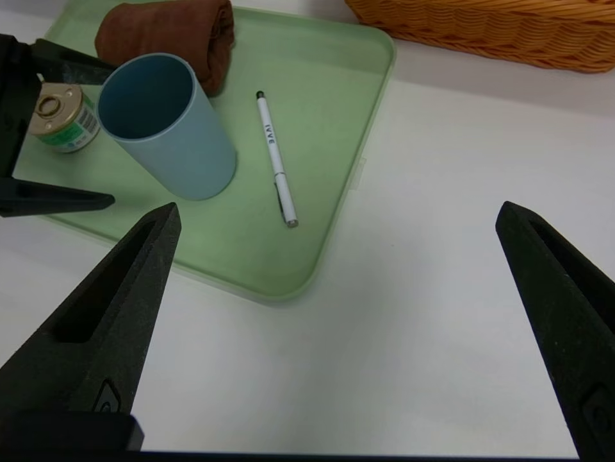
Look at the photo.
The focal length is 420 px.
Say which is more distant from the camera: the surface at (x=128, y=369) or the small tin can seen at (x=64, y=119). the small tin can seen at (x=64, y=119)
